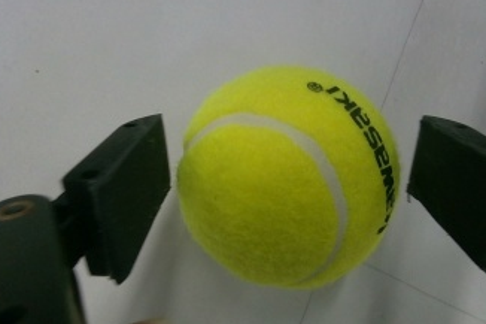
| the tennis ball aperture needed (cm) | 6 |
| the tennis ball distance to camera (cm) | 7 |
